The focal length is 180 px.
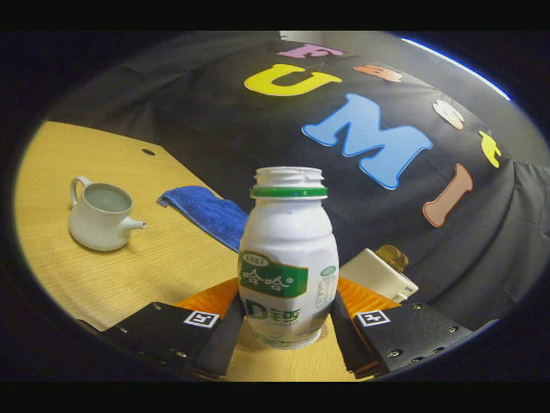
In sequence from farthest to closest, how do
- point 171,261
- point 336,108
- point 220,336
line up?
point 336,108, point 171,261, point 220,336

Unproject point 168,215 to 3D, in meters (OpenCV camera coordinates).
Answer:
(-0.202, 0.014, 0.280)

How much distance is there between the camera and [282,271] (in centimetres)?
7.8

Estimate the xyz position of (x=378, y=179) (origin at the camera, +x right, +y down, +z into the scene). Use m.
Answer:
(0.323, -0.104, 0.461)

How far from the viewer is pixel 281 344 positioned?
89 mm

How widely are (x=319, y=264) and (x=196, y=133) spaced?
2.148ft

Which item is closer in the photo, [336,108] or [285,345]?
[285,345]

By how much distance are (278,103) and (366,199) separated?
0.452 m

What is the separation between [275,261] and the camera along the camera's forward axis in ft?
0.258

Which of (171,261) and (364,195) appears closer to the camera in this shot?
(171,261)

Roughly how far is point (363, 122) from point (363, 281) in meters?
0.530

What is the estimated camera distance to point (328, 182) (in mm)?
485

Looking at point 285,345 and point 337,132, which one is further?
point 337,132

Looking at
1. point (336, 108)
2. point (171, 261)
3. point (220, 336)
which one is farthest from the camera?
point (336, 108)

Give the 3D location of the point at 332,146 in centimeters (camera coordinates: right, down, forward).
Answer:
(17.0, -20.6, 46.8)

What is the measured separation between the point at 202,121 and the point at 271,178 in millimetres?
626

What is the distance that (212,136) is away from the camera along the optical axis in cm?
52.7

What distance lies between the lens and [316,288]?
8.4 cm

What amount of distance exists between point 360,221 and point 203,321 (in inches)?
20.44

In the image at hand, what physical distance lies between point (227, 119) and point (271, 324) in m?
0.627

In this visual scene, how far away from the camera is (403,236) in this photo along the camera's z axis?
468 mm

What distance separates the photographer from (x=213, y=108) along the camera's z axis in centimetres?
51.1

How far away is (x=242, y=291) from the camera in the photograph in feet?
0.306
